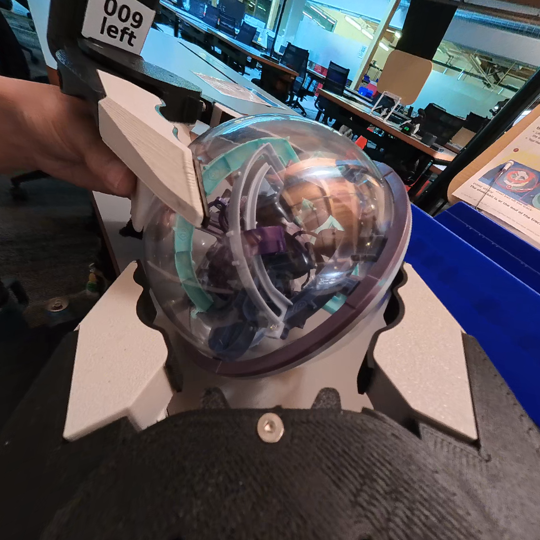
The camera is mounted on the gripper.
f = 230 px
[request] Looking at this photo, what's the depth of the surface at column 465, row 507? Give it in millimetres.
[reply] 40 millimetres
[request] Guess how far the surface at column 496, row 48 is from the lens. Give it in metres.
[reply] 4.532 metres
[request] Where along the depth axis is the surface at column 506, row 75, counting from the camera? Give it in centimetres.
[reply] 448.4 centimetres
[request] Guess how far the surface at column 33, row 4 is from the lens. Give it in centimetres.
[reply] 71.5 centimetres
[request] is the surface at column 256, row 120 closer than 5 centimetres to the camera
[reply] no
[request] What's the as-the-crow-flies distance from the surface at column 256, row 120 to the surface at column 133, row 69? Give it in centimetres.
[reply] 7.7 centimetres
